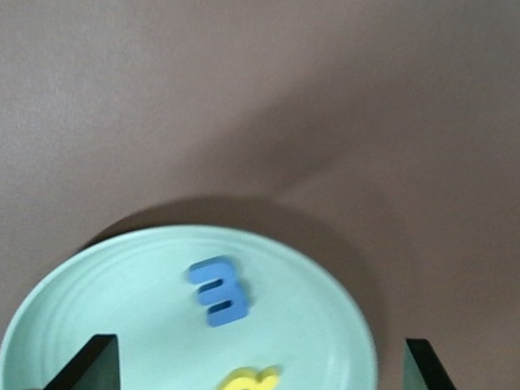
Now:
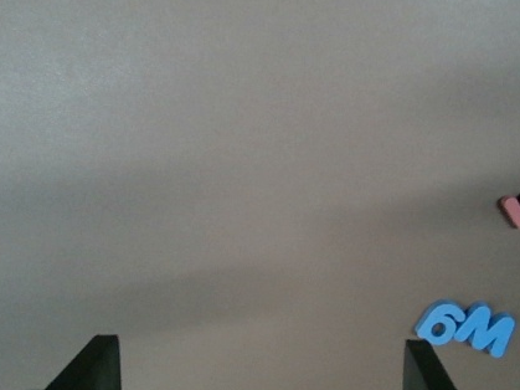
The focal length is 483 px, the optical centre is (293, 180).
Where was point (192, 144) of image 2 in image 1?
out of view
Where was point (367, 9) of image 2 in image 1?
out of view
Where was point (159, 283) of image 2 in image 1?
out of view
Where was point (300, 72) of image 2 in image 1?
out of view
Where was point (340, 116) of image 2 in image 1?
out of view
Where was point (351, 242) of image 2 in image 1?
out of view
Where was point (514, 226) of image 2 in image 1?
out of view
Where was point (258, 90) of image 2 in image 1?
out of view
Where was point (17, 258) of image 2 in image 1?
[449, 269]
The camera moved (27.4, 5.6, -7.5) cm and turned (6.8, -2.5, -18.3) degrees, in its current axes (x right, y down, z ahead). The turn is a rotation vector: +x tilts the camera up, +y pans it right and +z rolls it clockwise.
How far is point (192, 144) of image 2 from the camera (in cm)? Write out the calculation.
Same point in image 1: out of view, so can't triangulate
Depth ≈ 32.2 cm
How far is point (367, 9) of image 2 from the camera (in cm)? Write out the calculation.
Same point in image 1: out of view, so can't triangulate
Depth ≈ 30.1 cm
